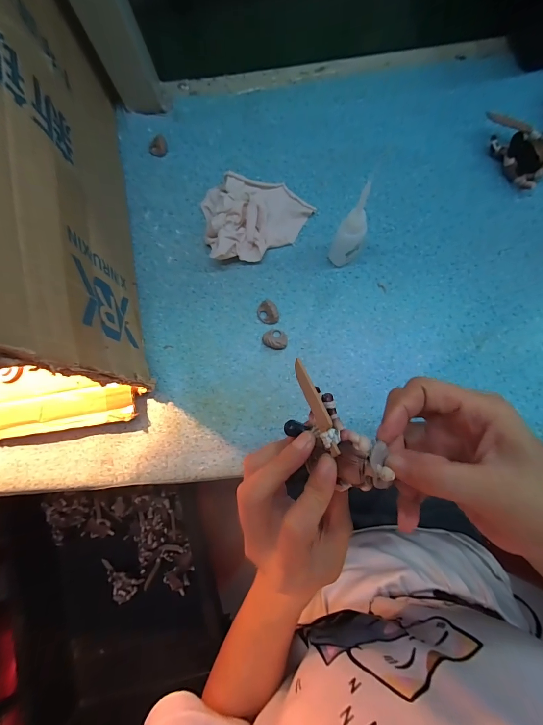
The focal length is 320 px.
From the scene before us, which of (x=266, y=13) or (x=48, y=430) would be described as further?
(x=266, y=13)

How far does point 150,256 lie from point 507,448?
337mm

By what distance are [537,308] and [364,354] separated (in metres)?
0.17

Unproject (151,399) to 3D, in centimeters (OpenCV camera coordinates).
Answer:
(-11.7, 3.6, 30.8)

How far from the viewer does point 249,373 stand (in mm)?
308

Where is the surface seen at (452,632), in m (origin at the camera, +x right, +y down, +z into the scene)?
(0.136, 0.203, 0.238)

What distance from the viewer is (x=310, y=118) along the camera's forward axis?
342mm

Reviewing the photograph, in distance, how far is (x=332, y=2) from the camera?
1.901 feet

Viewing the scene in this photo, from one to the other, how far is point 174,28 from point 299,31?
237 mm

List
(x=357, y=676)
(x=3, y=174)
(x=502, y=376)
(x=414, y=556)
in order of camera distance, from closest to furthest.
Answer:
(x=3, y=174)
(x=357, y=676)
(x=502, y=376)
(x=414, y=556)

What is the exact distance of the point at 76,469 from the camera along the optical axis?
0.30 metres

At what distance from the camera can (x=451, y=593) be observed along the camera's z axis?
1.162ft

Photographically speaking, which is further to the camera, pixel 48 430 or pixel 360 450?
pixel 48 430

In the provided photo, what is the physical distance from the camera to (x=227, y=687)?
0.902 feet

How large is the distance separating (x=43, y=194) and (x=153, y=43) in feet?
2.12

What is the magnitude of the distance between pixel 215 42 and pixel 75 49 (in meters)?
0.48

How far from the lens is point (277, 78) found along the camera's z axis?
1.167 ft

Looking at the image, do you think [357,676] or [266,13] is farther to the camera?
[266,13]

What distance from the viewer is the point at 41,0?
23.9 centimetres

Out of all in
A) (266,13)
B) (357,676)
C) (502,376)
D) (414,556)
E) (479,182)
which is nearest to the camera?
(357,676)

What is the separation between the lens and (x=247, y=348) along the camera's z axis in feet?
1.02

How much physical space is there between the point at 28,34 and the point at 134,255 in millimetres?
162

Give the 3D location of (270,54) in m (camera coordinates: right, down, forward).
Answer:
(-0.001, -0.626, 0.642)
